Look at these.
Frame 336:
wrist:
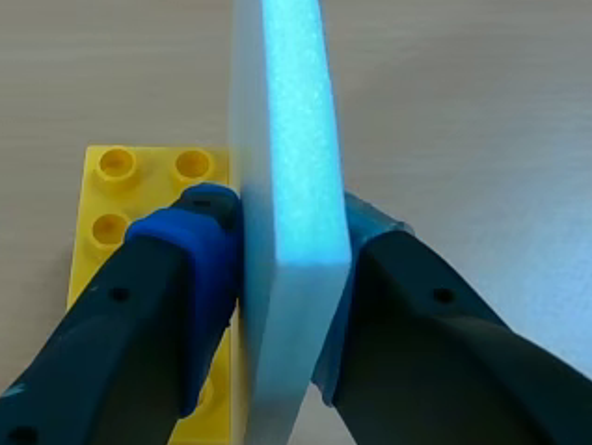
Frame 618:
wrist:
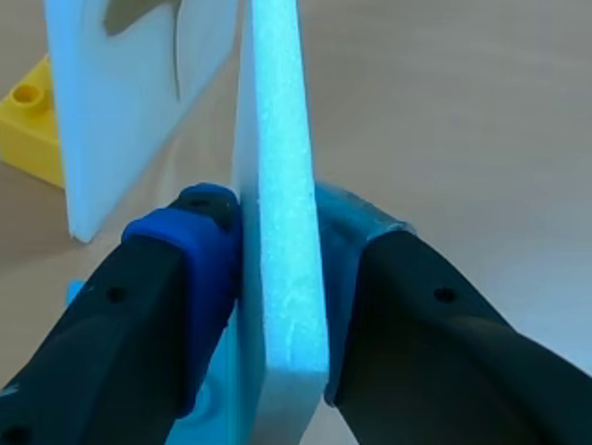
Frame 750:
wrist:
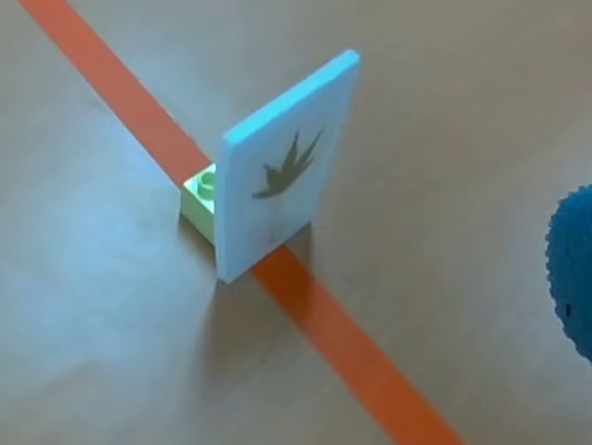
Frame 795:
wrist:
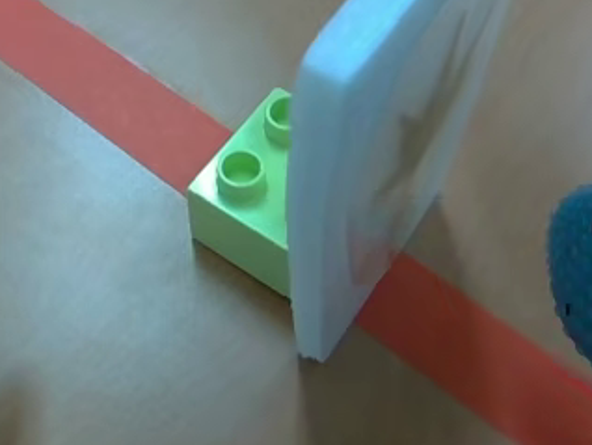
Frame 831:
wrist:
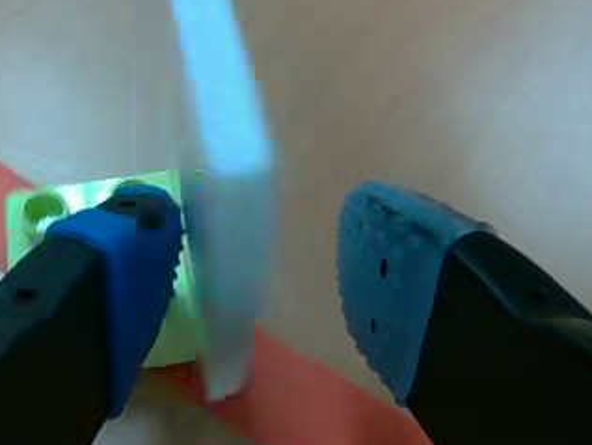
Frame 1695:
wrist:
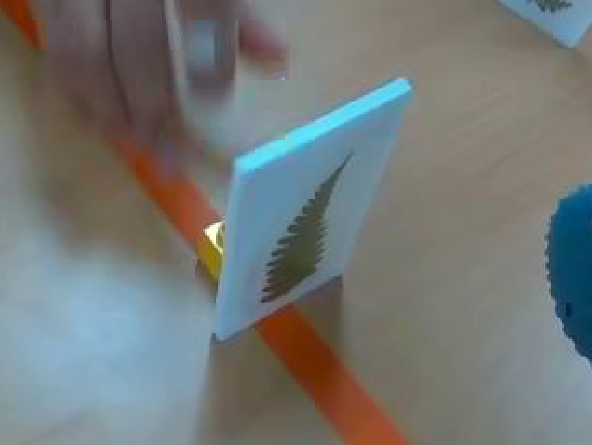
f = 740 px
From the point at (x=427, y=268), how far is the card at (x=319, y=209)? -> 89 mm.
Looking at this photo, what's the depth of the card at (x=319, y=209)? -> 242 mm.
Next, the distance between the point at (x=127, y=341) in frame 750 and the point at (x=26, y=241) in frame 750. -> 55 mm.
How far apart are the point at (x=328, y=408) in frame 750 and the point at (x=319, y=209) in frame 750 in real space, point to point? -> 80 mm.
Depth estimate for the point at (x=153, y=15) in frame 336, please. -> 214 mm.
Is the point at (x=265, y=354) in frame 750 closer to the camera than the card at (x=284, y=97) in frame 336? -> No.
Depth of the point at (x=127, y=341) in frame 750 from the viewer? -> 257 mm.
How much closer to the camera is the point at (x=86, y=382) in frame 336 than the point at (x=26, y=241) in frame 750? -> 191 mm.
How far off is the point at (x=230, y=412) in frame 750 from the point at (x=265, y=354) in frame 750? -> 25 mm.
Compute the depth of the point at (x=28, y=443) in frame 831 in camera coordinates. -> 91 mm.
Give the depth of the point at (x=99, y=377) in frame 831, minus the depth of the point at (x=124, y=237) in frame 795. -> -30 mm.
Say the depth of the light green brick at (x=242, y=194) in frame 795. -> 127 mm.
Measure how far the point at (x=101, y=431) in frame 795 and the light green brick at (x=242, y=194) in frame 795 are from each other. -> 49 mm.
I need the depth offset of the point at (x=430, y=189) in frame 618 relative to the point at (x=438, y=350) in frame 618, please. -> 123 mm.
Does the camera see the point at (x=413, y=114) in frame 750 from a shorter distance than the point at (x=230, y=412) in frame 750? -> No.
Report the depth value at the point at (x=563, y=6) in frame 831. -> 188 mm.
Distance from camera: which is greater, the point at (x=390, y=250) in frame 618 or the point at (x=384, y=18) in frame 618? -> The point at (x=384, y=18) in frame 618.
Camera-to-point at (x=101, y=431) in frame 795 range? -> 128 mm.
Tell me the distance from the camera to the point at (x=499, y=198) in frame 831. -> 159 mm.
